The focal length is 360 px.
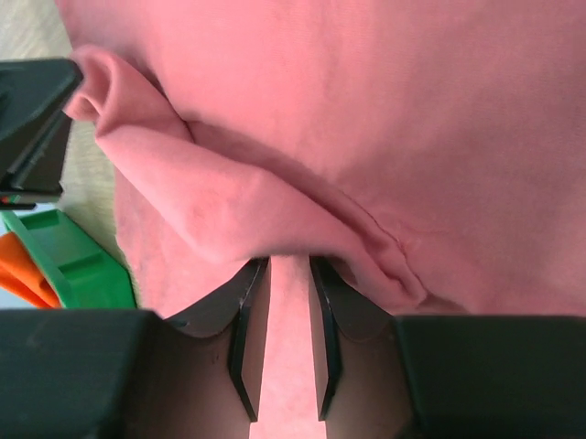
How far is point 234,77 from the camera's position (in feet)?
0.467

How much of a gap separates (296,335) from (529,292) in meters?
0.111

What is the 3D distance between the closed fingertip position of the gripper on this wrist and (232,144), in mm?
57

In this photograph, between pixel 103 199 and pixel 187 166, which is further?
pixel 103 199

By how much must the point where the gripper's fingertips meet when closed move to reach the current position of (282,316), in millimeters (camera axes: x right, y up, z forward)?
(-3, -31, 31)

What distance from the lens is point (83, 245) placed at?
1.236 ft

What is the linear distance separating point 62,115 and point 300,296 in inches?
5.66

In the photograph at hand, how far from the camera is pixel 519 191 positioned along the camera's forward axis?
88 millimetres

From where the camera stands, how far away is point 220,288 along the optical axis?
0.102 meters

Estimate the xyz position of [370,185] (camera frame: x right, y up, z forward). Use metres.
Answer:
(0.025, 0.011, 0.116)

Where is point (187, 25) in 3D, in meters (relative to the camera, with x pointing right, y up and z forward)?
(-0.046, 0.082, 0.151)

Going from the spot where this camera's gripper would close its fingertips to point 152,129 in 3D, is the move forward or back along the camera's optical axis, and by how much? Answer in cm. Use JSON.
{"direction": "forward", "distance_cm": 2.1}

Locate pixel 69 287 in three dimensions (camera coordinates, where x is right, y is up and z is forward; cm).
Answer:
(-19.6, -6.0, 30.9)

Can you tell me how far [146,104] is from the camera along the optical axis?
0.171 m

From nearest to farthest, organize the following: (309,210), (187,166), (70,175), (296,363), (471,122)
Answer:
(471,122) → (309,210) → (187,166) → (296,363) → (70,175)

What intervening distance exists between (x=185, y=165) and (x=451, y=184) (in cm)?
10.1

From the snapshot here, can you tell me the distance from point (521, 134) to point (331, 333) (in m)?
0.064

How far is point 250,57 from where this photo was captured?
0.438 ft

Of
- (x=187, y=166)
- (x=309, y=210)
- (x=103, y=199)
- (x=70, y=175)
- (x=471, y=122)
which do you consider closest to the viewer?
(x=471, y=122)

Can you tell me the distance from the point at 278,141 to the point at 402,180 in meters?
0.052

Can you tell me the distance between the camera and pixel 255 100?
139 millimetres

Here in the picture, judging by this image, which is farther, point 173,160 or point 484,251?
point 173,160

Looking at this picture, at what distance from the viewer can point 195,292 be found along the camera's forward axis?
244 millimetres

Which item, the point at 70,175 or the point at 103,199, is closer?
the point at 103,199

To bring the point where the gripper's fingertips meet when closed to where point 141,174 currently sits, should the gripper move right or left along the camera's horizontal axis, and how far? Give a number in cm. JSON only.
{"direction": "left", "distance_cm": 6.5}

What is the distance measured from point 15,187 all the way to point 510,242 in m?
0.227

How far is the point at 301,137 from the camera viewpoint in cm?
13.0
